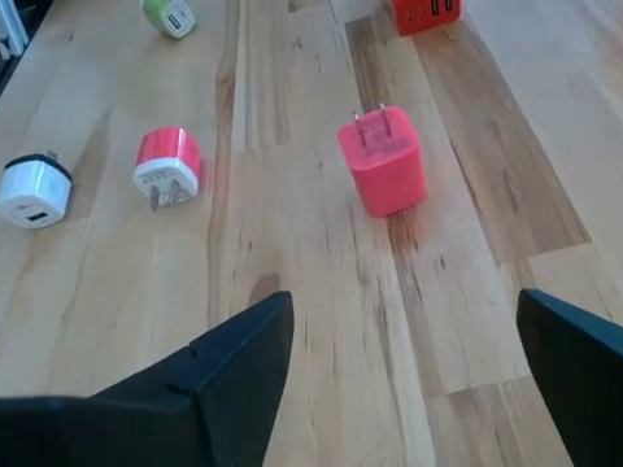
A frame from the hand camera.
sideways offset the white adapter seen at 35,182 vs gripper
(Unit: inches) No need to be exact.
8 to the left
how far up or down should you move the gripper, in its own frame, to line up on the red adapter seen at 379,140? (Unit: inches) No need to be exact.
1 up
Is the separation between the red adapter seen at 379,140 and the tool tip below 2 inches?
no
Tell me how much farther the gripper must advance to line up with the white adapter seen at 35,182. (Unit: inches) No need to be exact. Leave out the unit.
6
